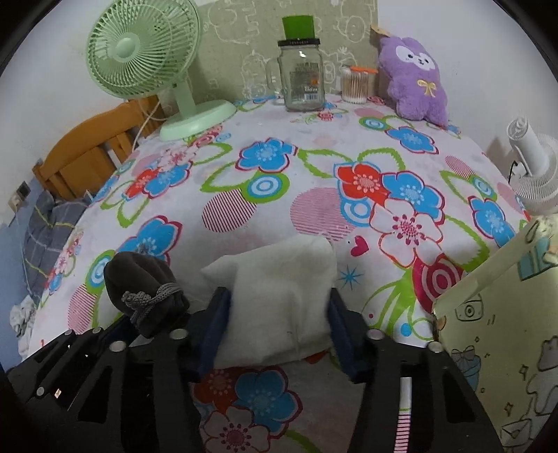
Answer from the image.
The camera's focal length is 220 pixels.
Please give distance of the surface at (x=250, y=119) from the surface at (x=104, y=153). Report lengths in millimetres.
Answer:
~605mm
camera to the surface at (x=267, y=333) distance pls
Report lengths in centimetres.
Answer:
~10cm
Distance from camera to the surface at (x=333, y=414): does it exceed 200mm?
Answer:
no
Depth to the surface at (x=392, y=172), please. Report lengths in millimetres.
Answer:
~204mm
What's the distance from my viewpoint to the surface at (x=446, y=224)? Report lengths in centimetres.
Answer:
~15cm
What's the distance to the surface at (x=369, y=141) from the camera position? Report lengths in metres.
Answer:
~0.25m
